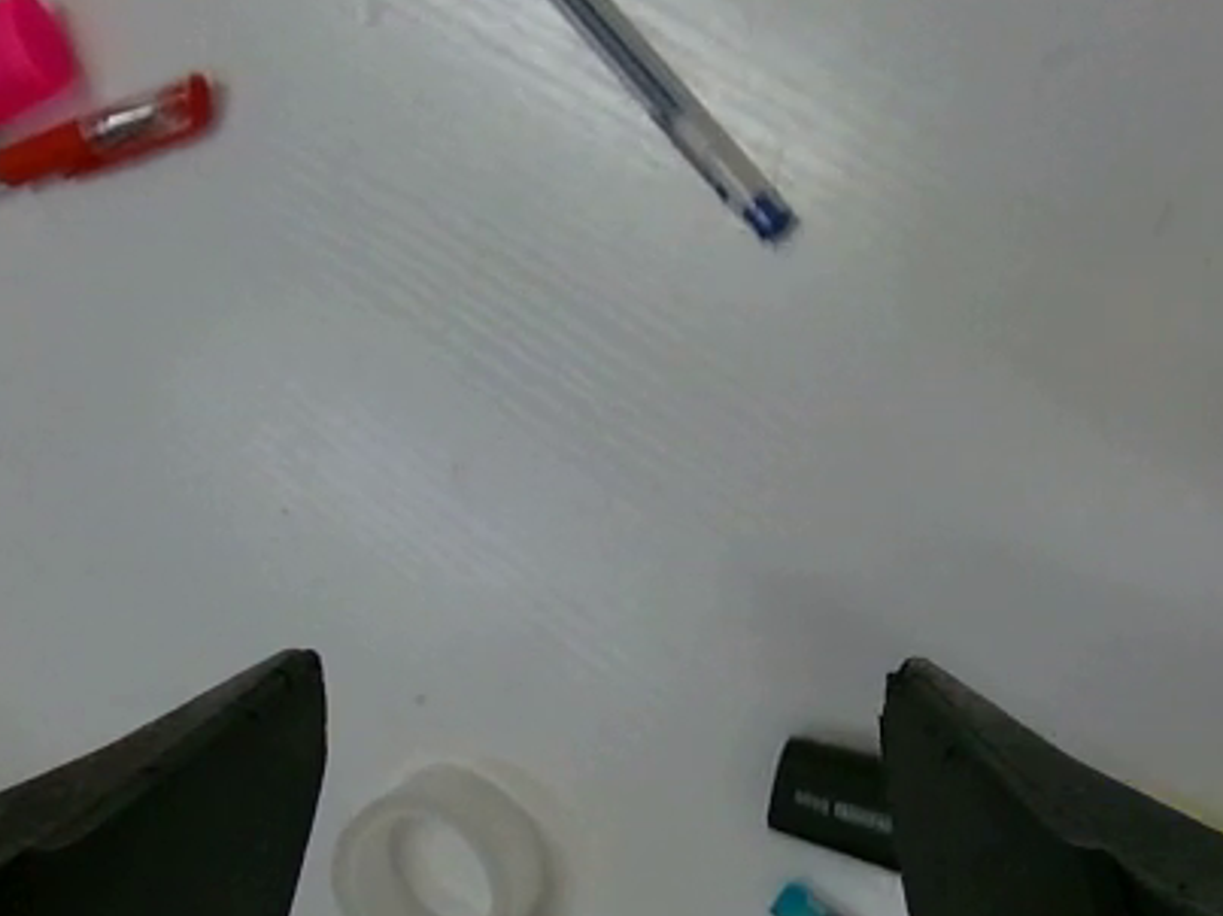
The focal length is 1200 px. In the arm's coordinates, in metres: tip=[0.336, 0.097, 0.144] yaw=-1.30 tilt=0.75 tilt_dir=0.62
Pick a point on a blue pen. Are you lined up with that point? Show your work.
Blue pen: at (796, 908)
Where the gripper would land if lowered straight down: (795, 517)
Gap right in the image ~ 0.003 m
Gap up in the image ~ -0.094 m
Image right, in the arm's axes = (cos(yaw), sin(yaw)) = (cos(-1.30), sin(-1.30)) = (0.267, -0.964)
Image up, in the arm's axes = (-sin(yaw), cos(yaw)) = (0.964, 0.267)
Move = gap right * image right + gap up * image up = 0.003 * (0.267, -0.964) + (-0.094) * (0.964, 0.267) = (-0.090, -0.028) m
Goal = tip + move = (0.336, 0.097) + (-0.090, -0.028) = (0.246, 0.069) m
Length of the move = sqrt((-0.090)**2 + (-0.028)**2) = 0.094 m
Lined up (within 0.02 m)? 0.094 >= 0.02, so no
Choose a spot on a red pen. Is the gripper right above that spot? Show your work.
Red pen: at (128, 128)
Where the gripper would land if lowered straight down: (795, 517)
Gap right in the image ~ -0.168 m
Gap up in the image ~ 0.091 m
Image right, in the arm's axes = (cos(yaw), sin(yaw)) = (cos(-1.30), sin(-1.30)) = (0.267, -0.964)
Image up, in the arm's axes = (-sin(yaw), cos(yaw)) = (0.964, 0.267)
Move = gap right * image right + gap up * image up = -0.168 * (0.267, -0.964) + 0.091 * (0.964, 0.267) = (0.043, 0.186) m
Goal = tip + move = (0.336, 0.097) + (0.043, 0.186) = (0.379, 0.283) m
Length of the move = sqrt(0.043**2 + 0.186**2) = 0.191 m
Lined up (within 0.02 m)? 0.191 >= 0.02, so no
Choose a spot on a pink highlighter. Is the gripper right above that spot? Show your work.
Pink highlighter: at (1, 59)
Where the gripper would land if lowered straight down: (795, 517)
Gap right in the image ~ -0.196 m
Gap up in the image ~ 0.107 m
Image right, in the arm's axes = (cos(yaw), sin(yaw)) = (cos(-1.30), sin(-1.30)) = (0.267, -0.964)
Image up, in the arm's axes = (-sin(yaw), cos(yaw)) = (0.964, 0.267)
Move = gap right * image right + gap up * image up = -0.196 * (0.267, -0.964) + 0.107 * (0.964, 0.267) = (0.051, 0.218) m
Goal = tip + move = (0.336, 0.097) + (0.051, 0.218) = (0.387, 0.315) m
Length of the move = sqrt(0.051**2 + 0.218**2) = 0.224 m
Lined up (within 0.02 m)? 0.224 >= 0.02, so no
